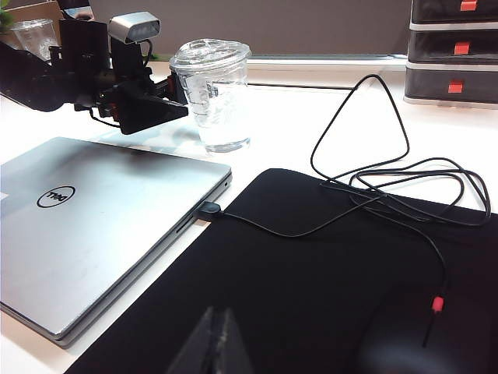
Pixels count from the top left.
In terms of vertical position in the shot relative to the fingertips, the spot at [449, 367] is further down.
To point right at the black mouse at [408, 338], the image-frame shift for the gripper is down.
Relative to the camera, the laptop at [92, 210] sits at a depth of 357 mm.
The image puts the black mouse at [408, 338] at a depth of 189 mm.
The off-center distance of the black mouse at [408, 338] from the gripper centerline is 90 mm to the right.
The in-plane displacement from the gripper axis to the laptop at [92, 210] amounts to 158 mm to the left and 126 mm down.
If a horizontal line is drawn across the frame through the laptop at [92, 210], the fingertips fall below it.
